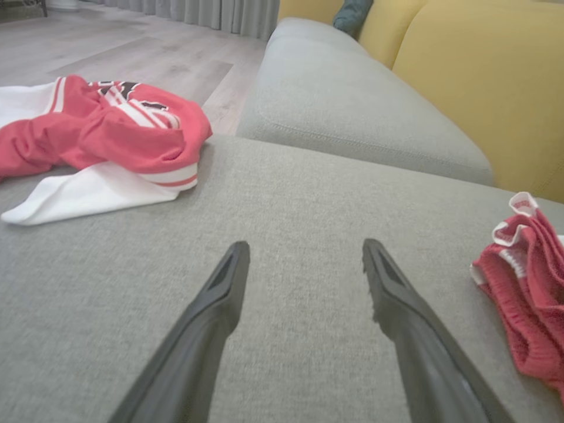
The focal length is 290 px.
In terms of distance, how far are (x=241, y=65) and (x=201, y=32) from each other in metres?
1.157

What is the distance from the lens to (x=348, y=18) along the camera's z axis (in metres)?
2.033

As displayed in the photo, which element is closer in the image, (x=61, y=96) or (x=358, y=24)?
(x=61, y=96)

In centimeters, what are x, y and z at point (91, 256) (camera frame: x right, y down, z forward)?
(-11.8, 2.8, 18.4)

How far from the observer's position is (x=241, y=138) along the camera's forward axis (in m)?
0.365

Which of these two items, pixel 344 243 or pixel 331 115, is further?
pixel 331 115

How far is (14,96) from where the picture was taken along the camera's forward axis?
29.1cm

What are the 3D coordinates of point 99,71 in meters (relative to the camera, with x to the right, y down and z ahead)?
(-0.929, -0.713, 1.532)

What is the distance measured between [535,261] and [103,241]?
27.0 centimetres

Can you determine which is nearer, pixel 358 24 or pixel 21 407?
pixel 21 407

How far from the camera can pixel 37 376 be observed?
13.0 centimetres

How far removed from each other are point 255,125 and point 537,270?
1.620ft

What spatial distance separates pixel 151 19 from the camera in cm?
302.9

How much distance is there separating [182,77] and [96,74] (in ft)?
1.386

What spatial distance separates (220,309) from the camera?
7.7 cm

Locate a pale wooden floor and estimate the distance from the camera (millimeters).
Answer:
(104, 47), 1910 millimeters

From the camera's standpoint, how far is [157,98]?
12.38 inches

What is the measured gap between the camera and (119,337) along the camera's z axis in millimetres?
148
